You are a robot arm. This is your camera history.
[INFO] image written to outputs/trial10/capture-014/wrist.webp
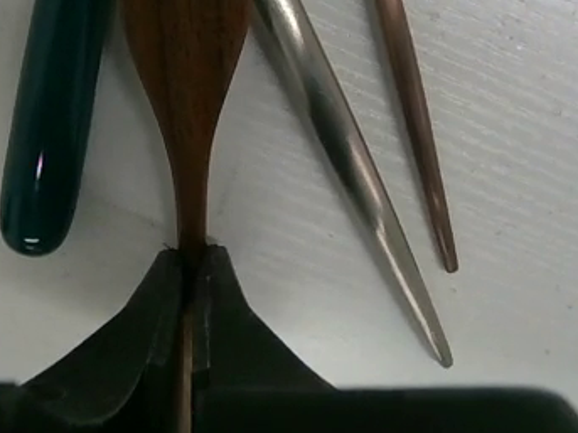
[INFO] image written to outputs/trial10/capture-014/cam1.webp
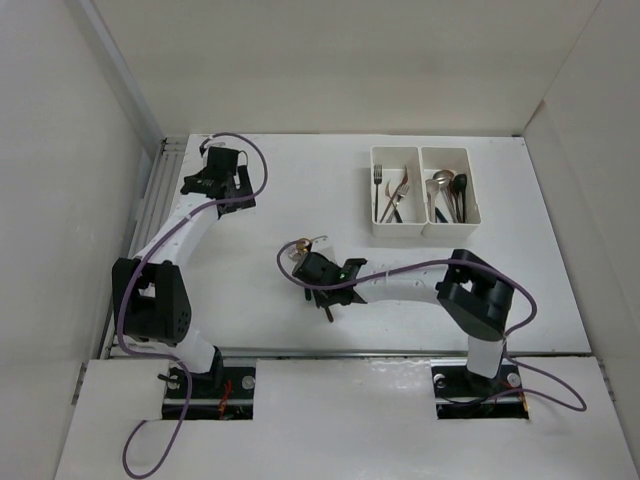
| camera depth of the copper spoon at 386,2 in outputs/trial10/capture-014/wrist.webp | 12.7 cm. |
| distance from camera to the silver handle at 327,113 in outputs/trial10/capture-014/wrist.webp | 13.6 cm. |
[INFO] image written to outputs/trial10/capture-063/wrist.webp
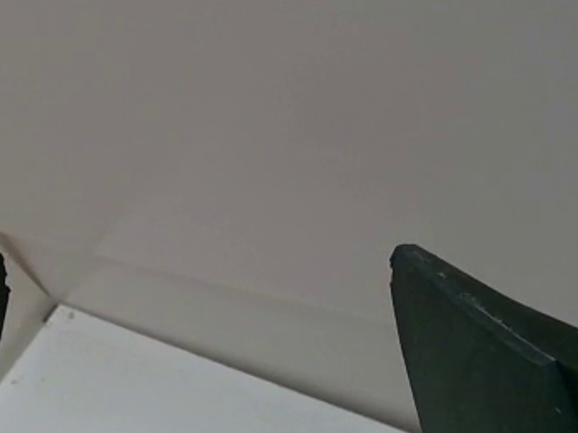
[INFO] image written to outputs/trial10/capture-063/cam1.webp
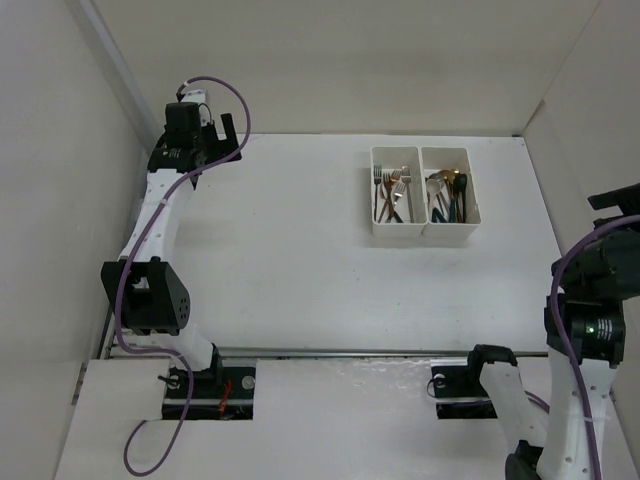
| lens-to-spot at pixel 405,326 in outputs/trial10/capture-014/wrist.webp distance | 15.8 cm. |
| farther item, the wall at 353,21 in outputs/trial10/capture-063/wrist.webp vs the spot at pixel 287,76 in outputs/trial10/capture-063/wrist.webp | The spot at pixel 287,76 in outputs/trial10/capture-063/wrist.webp. |
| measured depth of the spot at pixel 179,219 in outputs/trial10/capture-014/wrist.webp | 13.7 cm. |
